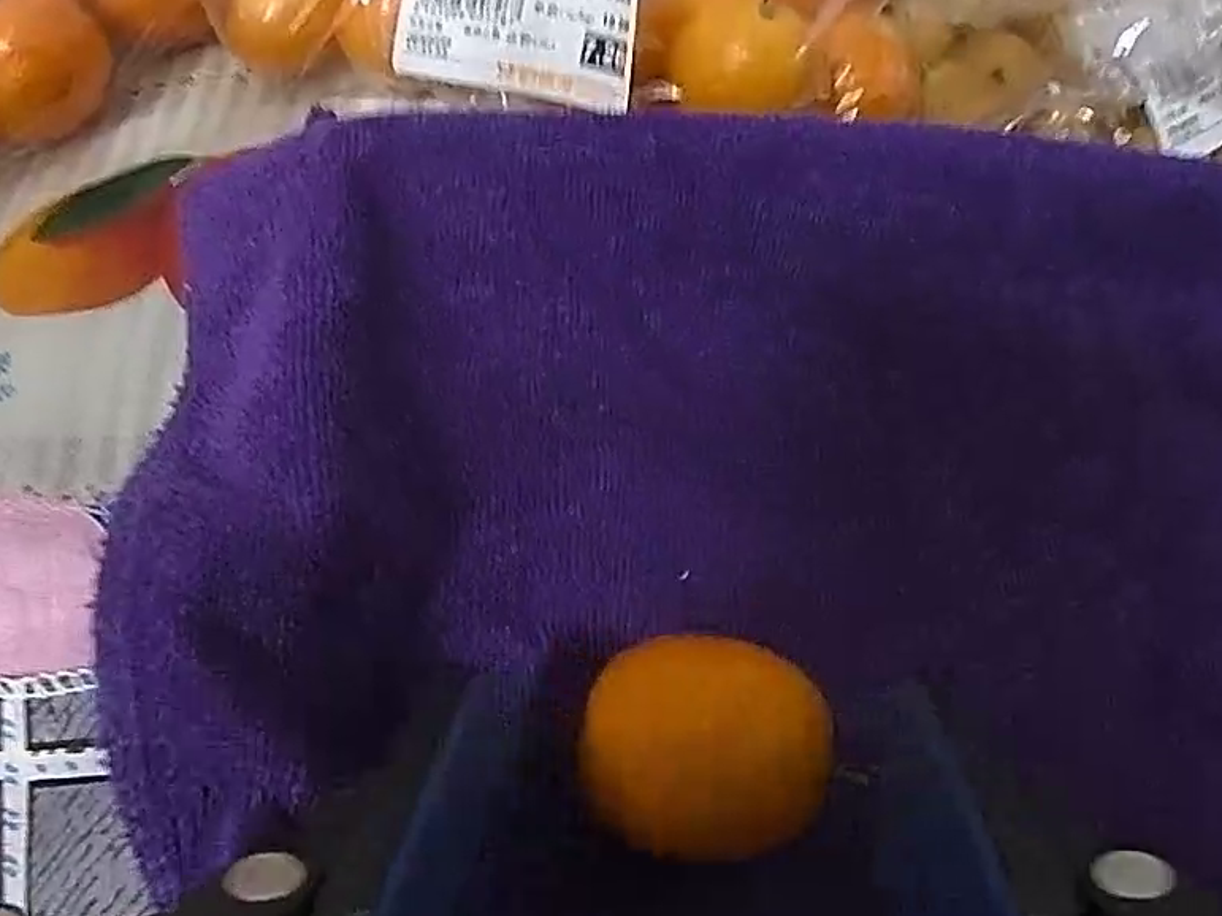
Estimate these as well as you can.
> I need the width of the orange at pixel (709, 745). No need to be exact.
3 cm
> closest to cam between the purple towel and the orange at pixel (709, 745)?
the orange
